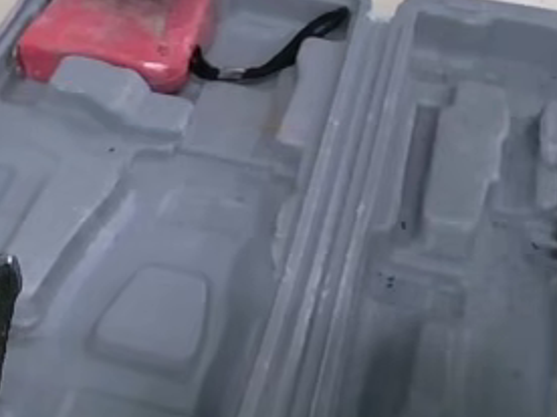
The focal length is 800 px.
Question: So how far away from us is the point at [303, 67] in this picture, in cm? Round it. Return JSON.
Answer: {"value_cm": 26}

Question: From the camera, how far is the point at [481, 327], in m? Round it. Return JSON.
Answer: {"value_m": 0.21}

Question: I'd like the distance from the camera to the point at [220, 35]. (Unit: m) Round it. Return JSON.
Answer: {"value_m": 0.29}

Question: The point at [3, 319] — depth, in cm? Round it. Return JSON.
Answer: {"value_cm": 9}

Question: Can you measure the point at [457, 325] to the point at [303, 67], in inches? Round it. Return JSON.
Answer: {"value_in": 4}

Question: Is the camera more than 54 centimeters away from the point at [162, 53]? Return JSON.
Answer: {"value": false}

